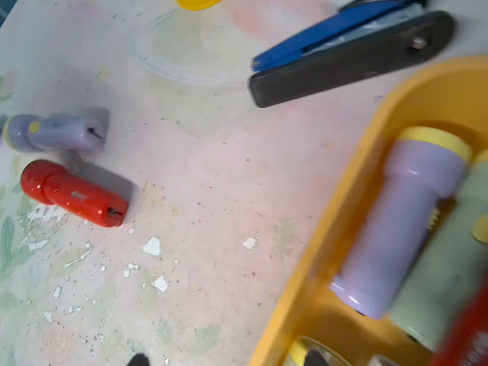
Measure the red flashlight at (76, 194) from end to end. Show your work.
Actual size ≈ 12.4 cm
Edges: (22, 173), (125, 213)
Size in pixels = sqrt((125 - 22)^2 + (213 - 173)^2) = 110 px
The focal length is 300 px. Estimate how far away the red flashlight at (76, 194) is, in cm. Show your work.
Distance = focal length * actual size / size in pixels = 300 * 12.4 / 110 = 33.8 cm
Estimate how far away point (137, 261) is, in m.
0.303
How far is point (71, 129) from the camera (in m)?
0.330
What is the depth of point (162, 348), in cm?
27.1
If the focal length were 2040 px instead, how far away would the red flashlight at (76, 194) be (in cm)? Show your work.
Distance = focal length * actual size / size in pixels = 2040 * 12.4 / 110 = 230.0 cm
